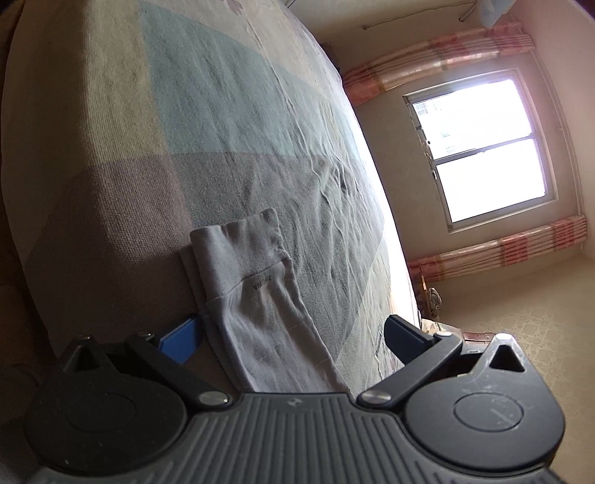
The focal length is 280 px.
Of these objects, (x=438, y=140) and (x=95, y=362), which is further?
(x=438, y=140)

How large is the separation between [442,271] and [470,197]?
31.42 inches

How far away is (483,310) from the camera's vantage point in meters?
2.074

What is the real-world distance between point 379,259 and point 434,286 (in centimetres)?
234.9

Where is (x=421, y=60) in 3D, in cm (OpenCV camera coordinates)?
(111.4, -168.2, 182.5)

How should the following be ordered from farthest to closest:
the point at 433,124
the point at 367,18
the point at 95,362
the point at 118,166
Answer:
the point at 433,124
the point at 367,18
the point at 118,166
the point at 95,362

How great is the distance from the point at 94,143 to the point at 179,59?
0.310 feet

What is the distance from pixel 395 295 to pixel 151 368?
2.001 ft

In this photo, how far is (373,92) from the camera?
82.20 inches

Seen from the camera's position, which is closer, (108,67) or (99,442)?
(99,442)

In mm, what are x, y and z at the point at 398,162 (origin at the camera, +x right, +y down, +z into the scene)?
(959, -830, 2357)

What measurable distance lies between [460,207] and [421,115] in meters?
0.978

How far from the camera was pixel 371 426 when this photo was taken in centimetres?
5.1

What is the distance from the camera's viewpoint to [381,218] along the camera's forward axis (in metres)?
0.746

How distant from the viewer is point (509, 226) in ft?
7.074

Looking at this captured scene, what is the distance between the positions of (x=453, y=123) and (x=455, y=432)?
2.900 metres

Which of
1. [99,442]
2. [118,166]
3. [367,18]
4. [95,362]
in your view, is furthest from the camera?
[367,18]

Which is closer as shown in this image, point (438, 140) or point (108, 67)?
point (108, 67)

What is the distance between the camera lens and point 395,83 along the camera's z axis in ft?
6.570

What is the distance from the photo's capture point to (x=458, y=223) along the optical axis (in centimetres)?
240.7

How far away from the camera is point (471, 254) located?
223.7cm

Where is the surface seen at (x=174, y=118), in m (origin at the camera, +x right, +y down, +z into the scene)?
(-0.063, -0.069, 0.122)

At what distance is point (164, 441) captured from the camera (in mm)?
43
